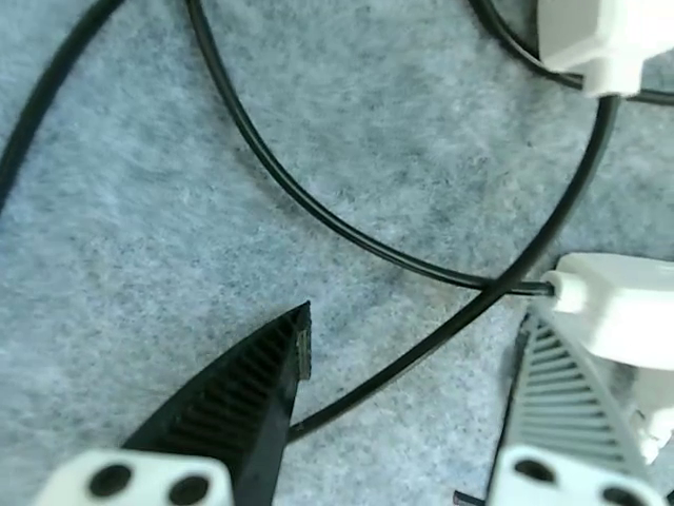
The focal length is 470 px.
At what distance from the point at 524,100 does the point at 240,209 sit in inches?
3.06

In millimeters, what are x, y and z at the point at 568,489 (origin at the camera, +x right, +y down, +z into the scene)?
(33, 34, 69)

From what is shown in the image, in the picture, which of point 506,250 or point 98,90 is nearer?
point 98,90

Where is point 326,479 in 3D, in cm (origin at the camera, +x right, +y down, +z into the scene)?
(-0.3, 6.7, 14.2)

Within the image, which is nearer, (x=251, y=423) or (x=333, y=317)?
(x=251, y=423)

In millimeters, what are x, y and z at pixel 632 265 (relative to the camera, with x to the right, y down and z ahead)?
(81, 3, 130)

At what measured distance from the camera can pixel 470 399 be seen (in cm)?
14.1

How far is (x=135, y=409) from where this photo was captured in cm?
12.9

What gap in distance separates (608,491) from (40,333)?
126mm

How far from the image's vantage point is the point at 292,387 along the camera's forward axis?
111 millimetres

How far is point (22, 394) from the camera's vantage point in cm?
12.4

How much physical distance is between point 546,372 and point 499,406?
0.184 feet

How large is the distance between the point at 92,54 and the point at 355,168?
2.58 inches

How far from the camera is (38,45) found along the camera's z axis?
10.5cm

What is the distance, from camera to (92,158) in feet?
0.369

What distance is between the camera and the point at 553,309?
0.128m

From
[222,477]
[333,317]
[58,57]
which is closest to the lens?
[222,477]

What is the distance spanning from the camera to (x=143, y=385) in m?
0.127

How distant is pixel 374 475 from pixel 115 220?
10.3cm

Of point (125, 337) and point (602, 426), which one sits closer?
point (602, 426)

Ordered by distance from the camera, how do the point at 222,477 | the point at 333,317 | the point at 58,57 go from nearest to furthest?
the point at 222,477
the point at 58,57
the point at 333,317

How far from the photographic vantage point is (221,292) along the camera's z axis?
4.89 inches

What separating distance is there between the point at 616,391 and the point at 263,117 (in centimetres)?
13.4
